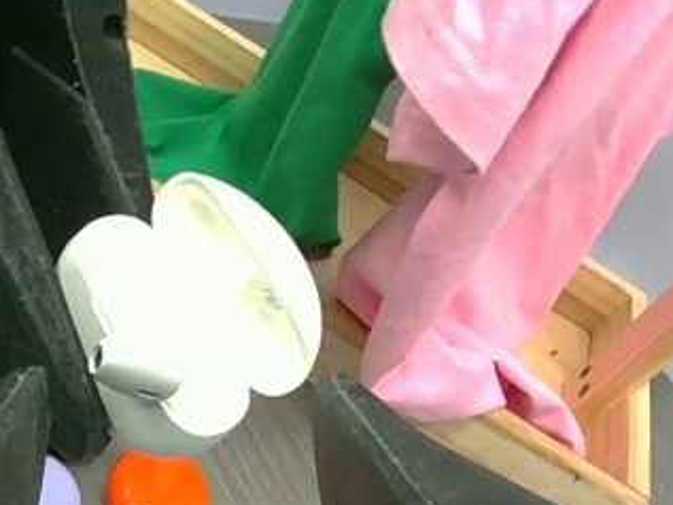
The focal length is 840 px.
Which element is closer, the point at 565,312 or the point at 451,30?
the point at 451,30

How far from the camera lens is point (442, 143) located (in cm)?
32.5

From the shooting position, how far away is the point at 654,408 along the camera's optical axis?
0.67 meters

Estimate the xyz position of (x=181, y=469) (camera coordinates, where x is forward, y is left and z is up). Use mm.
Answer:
(382, 72, -102)

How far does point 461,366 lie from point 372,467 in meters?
0.36

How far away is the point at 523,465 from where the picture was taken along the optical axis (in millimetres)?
484

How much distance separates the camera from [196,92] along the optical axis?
2.021 ft

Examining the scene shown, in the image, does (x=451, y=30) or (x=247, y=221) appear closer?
(x=247, y=221)

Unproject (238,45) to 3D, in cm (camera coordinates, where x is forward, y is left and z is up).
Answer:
(64.0, 7.5, 15.8)

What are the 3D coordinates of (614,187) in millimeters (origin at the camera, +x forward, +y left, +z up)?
(548, -167, 39)

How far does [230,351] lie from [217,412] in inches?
0.47

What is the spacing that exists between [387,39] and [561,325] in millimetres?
435

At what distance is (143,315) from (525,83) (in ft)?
0.56

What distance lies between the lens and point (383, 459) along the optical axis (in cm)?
10.1

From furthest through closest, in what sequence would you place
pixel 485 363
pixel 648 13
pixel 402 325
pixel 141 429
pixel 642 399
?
pixel 642 399 > pixel 485 363 > pixel 402 325 > pixel 648 13 > pixel 141 429

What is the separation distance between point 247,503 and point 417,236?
16.3cm

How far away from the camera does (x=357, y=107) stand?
390mm

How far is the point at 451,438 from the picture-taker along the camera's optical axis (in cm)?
48.7

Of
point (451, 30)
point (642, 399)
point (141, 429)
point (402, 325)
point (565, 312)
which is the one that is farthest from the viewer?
point (565, 312)

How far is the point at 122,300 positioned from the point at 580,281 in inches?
22.16

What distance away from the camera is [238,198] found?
0.17 metres

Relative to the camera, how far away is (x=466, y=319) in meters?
0.52

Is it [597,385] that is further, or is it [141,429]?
[597,385]
